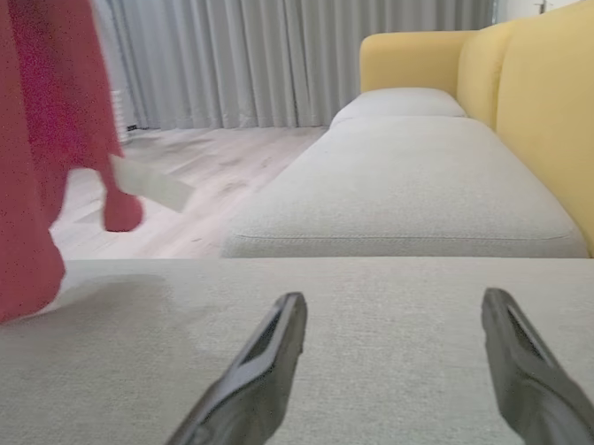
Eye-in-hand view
Input: In terms of distance from the camera, does point (116, 431) exceed point (246, 119)? Write 1 for yes and 0 for no.
Output: 0
Input: In terms of distance from the camera, does point (360, 414) exceed point (278, 241)? Write 1 for yes and 0 for no.
Output: 0
Input: In terms of distance from the camera, does point (205, 130) exceed point (261, 166)? Write 1 for yes and 0 for no.
Output: 1
Input: In this picture, how far from the camera is point (374, 74) in feet?
Output: Point (374, 74) has a depth from the camera of 9.1ft.
Input: how far between point (116, 431) and point (205, 130)
I need it in feet.
Output: The Euclidean distance from point (116, 431) to point (205, 130) measures 12.4ft.
Input: What's the length of the vector from point (246, 119) to point (261, 166) in feet?
Output: As the crow flies, point (246, 119) to point (261, 166) is 4.9ft.
